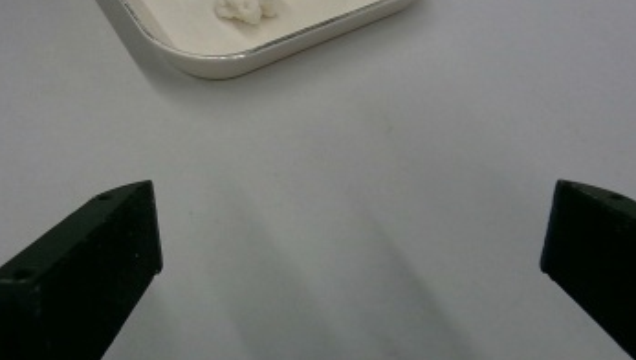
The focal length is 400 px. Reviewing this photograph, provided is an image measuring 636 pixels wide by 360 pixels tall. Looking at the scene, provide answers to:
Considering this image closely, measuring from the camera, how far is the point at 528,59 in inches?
7.80

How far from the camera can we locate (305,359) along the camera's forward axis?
116 millimetres

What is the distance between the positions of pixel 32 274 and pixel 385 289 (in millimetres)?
99

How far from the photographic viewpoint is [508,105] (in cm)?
18.0

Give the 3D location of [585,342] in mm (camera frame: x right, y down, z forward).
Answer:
(87, 53, 132)

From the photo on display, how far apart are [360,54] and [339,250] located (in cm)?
9.5

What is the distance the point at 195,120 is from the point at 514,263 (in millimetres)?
127

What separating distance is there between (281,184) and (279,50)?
0.055m

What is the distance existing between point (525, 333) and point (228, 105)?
13.1cm

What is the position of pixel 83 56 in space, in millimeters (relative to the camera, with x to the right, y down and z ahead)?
(-94, -50, 156)

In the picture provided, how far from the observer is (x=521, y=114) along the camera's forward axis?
0.179 m

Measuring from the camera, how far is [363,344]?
12.1 cm

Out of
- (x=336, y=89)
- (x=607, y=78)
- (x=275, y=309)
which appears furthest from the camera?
(x=607, y=78)

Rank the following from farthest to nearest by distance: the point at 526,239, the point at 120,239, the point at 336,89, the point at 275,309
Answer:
the point at 336,89
the point at 526,239
the point at 275,309
the point at 120,239

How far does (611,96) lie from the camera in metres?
0.195

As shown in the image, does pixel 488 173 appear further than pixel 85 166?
Yes

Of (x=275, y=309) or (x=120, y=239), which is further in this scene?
(x=275, y=309)

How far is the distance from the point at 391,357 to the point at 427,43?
14.3 centimetres

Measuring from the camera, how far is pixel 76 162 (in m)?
0.134

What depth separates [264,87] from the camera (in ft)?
0.535

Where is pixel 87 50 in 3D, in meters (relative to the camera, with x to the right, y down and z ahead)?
(-0.094, -0.052, 0.158)

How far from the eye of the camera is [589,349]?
131 mm
